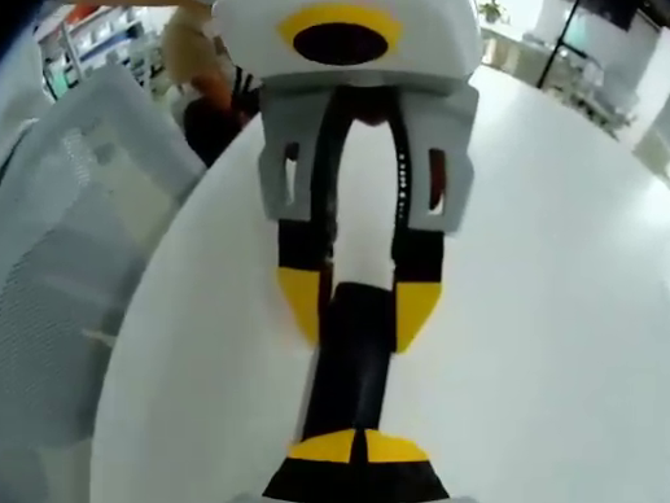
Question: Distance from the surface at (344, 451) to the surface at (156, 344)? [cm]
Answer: 15.0 cm

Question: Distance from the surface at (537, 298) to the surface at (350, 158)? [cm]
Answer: 19.1 cm

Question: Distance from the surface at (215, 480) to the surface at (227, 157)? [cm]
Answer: 26.6 cm

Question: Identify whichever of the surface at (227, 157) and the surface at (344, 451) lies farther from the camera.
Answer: the surface at (227, 157)

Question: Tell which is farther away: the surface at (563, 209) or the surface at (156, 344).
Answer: the surface at (563, 209)

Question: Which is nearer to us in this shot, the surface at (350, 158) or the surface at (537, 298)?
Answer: the surface at (537, 298)

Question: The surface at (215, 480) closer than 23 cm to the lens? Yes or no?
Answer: yes

